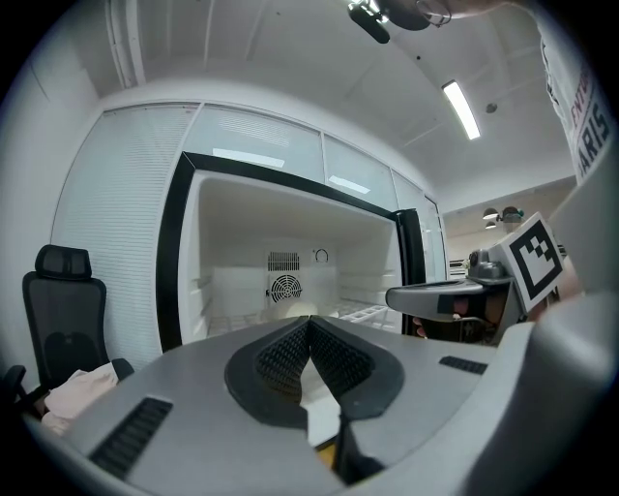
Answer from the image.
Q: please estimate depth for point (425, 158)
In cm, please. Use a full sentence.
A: From the lens, point (425, 158) is about 245.9 cm away.
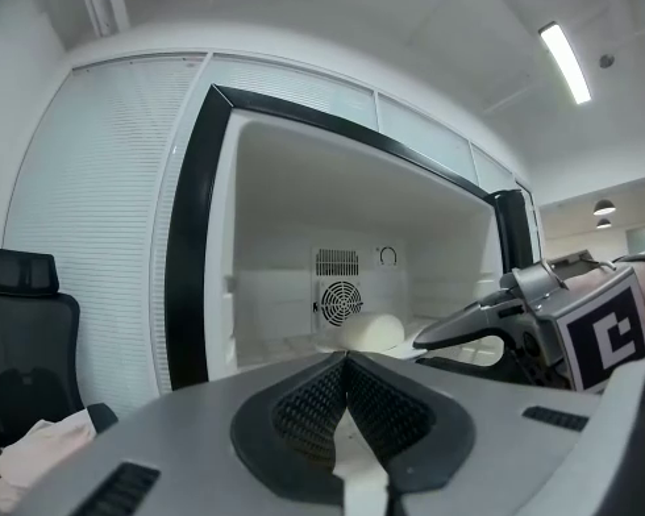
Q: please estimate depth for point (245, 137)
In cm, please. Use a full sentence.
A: From the lens, point (245, 137) is about 12.1 cm away.
